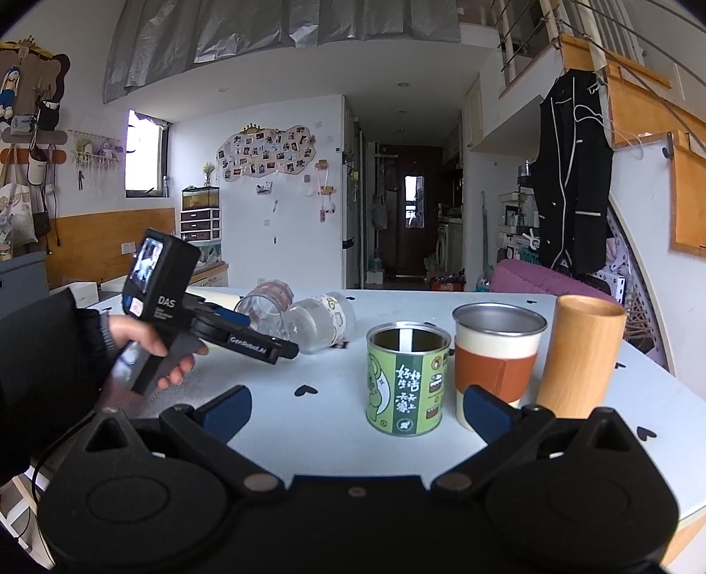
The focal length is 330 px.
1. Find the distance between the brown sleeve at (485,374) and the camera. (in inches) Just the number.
9.5
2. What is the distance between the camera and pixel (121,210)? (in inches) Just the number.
79.1
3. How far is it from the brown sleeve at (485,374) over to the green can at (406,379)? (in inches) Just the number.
2.5
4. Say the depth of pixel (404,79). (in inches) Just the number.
76.6
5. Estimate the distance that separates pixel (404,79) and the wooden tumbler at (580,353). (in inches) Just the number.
94.7
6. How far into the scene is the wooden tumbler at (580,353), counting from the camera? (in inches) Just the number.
8.6
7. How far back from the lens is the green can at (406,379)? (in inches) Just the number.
9.9
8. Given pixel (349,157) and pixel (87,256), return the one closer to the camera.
pixel (87,256)
